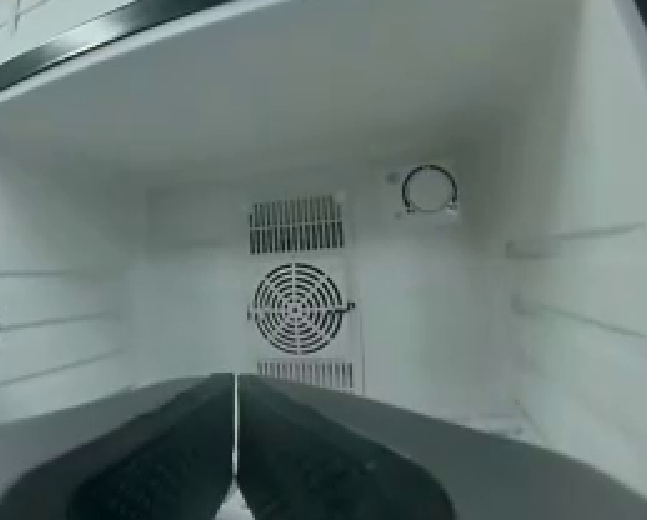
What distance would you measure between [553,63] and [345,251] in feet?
0.711

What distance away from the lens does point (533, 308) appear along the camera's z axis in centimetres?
24.8

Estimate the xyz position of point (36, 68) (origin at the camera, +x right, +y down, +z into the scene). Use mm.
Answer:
(-158, -103, 152)

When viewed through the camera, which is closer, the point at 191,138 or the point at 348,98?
the point at 348,98

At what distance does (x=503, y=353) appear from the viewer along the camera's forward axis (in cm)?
30.6

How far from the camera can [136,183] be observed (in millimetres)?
350

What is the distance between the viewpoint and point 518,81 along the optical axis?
0.201 m

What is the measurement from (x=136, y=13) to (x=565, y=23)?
200 millimetres

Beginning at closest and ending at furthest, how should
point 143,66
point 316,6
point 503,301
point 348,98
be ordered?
point 316,6 → point 143,66 → point 348,98 → point 503,301

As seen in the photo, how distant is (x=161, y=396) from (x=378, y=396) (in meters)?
0.272

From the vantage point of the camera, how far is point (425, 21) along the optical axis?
0.151 meters

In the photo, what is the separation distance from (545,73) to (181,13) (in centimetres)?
18.3

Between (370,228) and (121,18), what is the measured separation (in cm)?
25.3

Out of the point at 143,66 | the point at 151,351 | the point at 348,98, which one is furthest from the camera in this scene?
the point at 151,351

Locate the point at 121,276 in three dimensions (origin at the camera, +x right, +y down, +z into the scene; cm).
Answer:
(-19.9, 2.2, 34.3)

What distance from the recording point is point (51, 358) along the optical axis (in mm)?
256

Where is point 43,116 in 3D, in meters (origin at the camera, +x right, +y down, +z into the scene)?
(-0.179, -0.088, 0.187)

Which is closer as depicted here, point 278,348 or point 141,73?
point 141,73

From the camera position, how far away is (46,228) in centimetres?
25.1

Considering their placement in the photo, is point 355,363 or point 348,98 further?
point 355,363

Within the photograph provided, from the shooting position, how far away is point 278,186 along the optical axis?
0.346 metres

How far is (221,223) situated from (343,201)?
0.396ft

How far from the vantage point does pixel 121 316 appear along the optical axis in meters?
0.343
